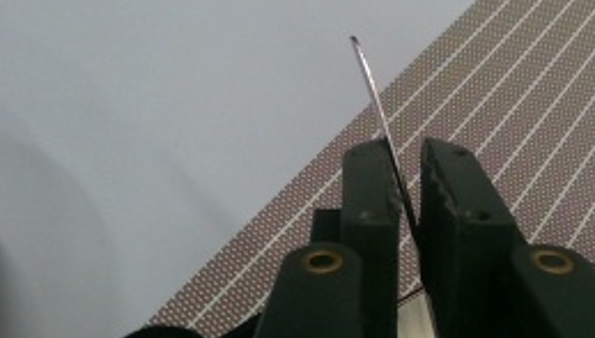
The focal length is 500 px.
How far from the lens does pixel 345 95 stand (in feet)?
0.734

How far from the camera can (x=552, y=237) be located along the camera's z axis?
0.189 m

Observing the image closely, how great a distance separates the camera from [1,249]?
0.199 m

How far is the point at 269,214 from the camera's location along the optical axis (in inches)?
7.87

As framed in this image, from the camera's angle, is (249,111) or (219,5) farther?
(219,5)

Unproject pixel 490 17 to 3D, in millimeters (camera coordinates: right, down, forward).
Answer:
(99, -77, 242)

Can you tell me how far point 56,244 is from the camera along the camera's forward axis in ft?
0.653

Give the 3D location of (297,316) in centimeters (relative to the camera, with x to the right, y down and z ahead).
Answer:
(0.0, 1.8, 6.1)

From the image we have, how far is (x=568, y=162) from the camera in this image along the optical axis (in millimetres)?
203

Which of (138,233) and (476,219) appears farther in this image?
(138,233)

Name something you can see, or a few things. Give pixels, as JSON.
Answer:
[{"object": "thin metal utensil", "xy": [375, 95]}]

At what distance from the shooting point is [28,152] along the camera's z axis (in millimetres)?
217

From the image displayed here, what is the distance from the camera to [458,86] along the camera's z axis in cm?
22.3

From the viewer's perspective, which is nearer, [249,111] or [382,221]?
[382,221]

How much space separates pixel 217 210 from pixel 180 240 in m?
0.017

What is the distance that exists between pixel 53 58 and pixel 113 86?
0.033 metres

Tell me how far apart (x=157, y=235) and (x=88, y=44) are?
10.3 cm

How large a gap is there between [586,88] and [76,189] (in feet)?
0.748
